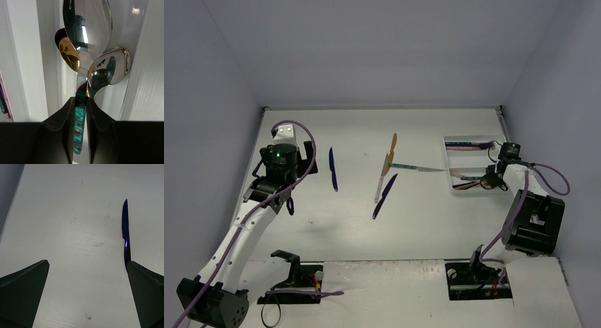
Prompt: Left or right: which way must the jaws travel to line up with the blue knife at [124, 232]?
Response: Right

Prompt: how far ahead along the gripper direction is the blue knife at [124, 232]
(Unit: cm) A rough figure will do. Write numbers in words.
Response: Nineteen centimetres

